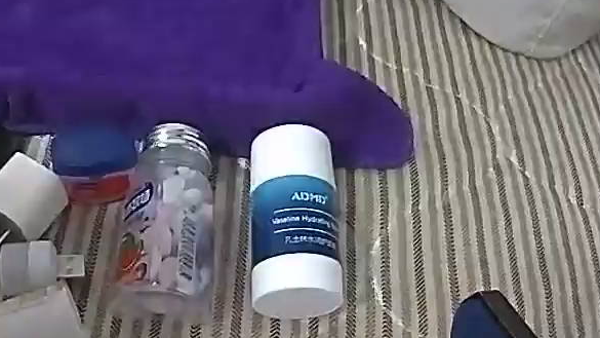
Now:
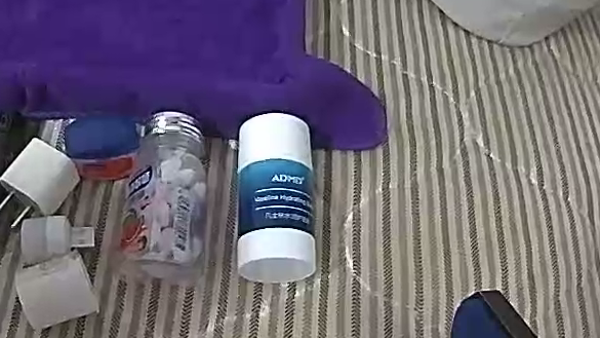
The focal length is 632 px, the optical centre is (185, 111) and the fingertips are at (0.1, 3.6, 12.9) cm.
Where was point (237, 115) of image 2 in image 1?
[249, 129]
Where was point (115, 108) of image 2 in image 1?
[109, 121]
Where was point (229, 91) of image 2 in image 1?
[240, 101]
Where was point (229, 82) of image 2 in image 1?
[240, 91]
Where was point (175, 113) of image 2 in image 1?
[179, 125]
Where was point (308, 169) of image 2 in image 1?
[331, 187]
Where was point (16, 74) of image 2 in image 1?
[2, 83]
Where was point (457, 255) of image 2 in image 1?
[497, 283]
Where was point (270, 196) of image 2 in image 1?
[290, 217]
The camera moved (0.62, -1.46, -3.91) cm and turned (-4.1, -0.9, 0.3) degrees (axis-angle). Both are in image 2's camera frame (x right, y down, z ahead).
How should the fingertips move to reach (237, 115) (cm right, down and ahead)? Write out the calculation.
Same point in image 1: (249, 129)
Lens distortion: small
Without the rotation = (249, 129) rotated by (4.1, 0.9, -0.3) degrees = (259, 83)
Disparity in y = 83 - 115 = -32 px
Pixels from centre = 83 - 111 = -28 px
Depth = (focal length · move down - pixels from centre · move ahead) / disparity = (632 · (-1.46) - (-28) · (-3.91)) / (-32) = (-922.72 - 109.48) / (-32) = -1032.2 / (-32) = 32.3 cm
Right of the camera = (x - centre x) · depth / focal length = (237 - 185) · 32.3 / 632 = 2.7 cm
Down from the camera = (y - centre y) · depth / focal length = (115 - 111) · 32.3 / 632 = 0.2 cm
From the fingertips = (right, down, depth) - fingertips = (2.7, 0.2, 32.3) - (0.1, 3.6, 12.9) = (2.6, -3.4, 19.4) cm
Would closing now pinch that exact spot? no
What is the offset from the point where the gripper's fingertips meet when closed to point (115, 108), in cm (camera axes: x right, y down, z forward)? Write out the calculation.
Same point in image 1: (109, 121)
Lens distortion: small
Without the rotation = (109, 121) rotated by (4.1, 0.9, -0.3) degrees = (119, 76)
Disparity in y = 76 - 108 = -32 px
Pixels from centre = 76 - 111 = -35 px
Depth = (focal length · move down - pixels from centre · move ahead) / disparity = (632 · (-1.46) - (-35) · (-3.91)) / (-32) = (-922.72 - 136.85) / (-32) = -1059.57 / (-32) = 33.1 cm
Right of the camera = (x - centre x) · depth / focal length = (115 - 185) · 33.1 / 632 = -3.7 cm
Down from the camera = (y - centre y) · depth / focal length = (108 - 111) · 33.1 / 632 = -0.2 cm
From the fingertips = (right, down, depth) - fingertips = (-3.7, -0.2, 33.1) - (0.1, 3.6, 12.9) = (-3.8, -3.8, 20.2) cm
Would closing now pinch that exact spot? no
